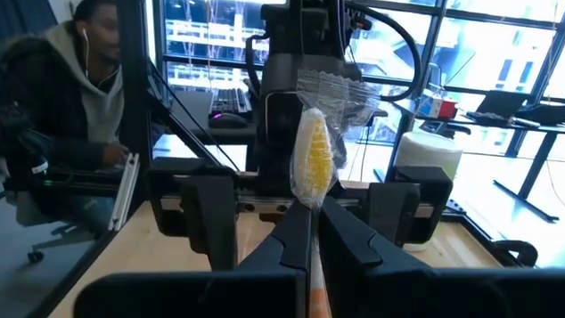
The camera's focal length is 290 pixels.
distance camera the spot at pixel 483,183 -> 303.5 cm.
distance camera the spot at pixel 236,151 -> 94.2 cm.
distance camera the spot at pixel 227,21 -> 336.7 cm.
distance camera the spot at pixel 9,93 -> 93.9 cm.
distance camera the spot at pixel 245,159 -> 90.2 cm.
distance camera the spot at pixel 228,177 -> 15.9 cm.
